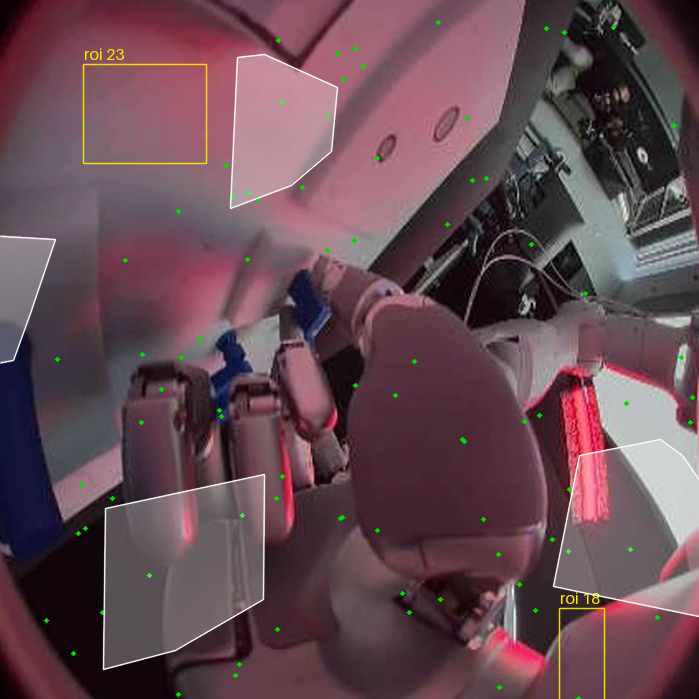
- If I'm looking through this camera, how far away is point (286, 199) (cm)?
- Close to 9 cm.
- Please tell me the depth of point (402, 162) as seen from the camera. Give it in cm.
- Roughly 11 cm.
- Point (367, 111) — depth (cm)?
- That's 7 cm.
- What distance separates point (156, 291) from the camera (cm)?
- 7 cm.
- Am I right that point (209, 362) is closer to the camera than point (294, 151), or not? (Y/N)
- N
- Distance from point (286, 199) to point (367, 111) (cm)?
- 4 cm
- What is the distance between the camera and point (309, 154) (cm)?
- The depth is 7 cm.
